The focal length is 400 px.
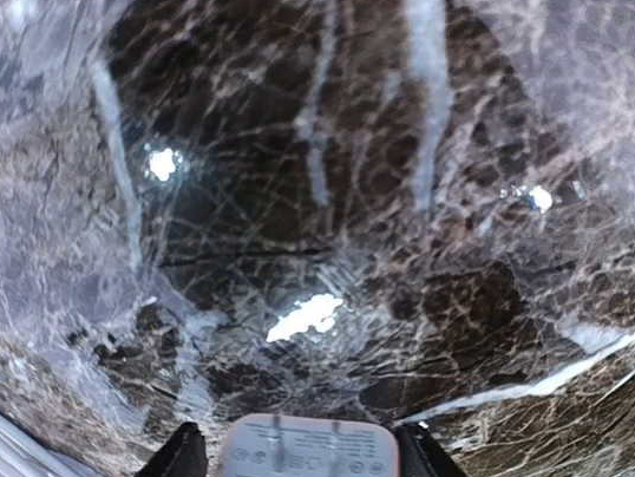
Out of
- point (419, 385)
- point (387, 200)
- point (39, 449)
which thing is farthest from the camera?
point (39, 449)

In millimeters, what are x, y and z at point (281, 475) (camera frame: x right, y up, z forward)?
(-8, -54, 81)

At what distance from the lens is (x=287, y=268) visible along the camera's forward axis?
0.071 meters

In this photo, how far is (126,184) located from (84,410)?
95 millimetres

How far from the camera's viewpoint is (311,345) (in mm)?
81

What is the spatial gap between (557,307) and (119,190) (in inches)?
3.38

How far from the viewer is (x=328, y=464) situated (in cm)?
8.3

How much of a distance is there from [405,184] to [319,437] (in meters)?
0.062

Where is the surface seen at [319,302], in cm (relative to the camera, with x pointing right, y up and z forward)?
(0.0, -1.2, 7.5)

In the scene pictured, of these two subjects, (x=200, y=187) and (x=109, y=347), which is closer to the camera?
(x=200, y=187)

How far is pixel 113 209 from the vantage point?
69mm

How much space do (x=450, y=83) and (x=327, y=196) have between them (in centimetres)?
2.6

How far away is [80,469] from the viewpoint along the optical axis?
0.484 feet

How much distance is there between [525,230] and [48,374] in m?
0.137

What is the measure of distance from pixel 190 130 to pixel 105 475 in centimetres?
17.1

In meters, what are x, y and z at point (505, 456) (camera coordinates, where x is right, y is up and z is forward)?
(0.055, -0.063, 0.098)

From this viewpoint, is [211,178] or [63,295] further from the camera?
[63,295]

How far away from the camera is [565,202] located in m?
0.058

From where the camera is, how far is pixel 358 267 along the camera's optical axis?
69 millimetres

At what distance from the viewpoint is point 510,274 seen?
0.067 metres

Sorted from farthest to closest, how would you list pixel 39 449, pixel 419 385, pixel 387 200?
1. pixel 39 449
2. pixel 419 385
3. pixel 387 200

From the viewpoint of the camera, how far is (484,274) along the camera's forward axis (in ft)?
0.221

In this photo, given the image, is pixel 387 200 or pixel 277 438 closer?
pixel 387 200
